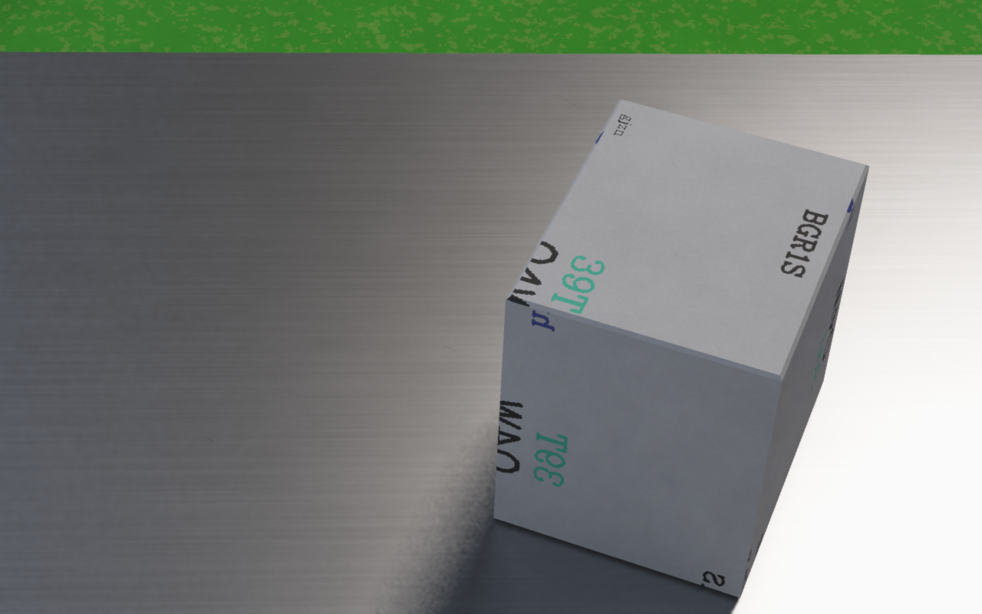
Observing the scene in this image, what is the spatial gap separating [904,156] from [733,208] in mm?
143

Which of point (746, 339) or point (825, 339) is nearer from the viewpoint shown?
point (746, 339)

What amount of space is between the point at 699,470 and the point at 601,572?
42 mm

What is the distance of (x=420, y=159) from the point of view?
0.56 metres

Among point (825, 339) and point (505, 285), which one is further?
point (505, 285)

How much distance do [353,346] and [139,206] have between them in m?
0.08

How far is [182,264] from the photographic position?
527 mm

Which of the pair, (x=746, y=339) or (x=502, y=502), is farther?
(x=502, y=502)

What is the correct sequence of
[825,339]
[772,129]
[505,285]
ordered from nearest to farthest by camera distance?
[825,339] → [505,285] → [772,129]

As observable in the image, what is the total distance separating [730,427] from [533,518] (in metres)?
0.06

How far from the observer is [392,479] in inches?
18.75

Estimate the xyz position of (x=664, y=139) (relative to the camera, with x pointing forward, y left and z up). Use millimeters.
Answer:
(458, -39, 38)

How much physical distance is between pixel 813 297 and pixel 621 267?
0.132 feet

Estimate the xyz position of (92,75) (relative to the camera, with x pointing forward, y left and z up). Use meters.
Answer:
(0.583, 0.114, 0.066)

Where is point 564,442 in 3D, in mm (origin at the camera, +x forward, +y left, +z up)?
(442, -16, -29)

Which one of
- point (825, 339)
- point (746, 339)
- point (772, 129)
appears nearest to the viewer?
point (746, 339)

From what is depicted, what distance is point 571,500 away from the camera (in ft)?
1.49

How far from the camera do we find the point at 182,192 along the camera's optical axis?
1.796ft

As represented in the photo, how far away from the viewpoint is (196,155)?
1.833 ft

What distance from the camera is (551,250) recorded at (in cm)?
43.0

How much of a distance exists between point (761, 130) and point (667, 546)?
0.543ft

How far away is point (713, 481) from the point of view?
43.2cm

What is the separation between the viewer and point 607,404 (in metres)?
0.43
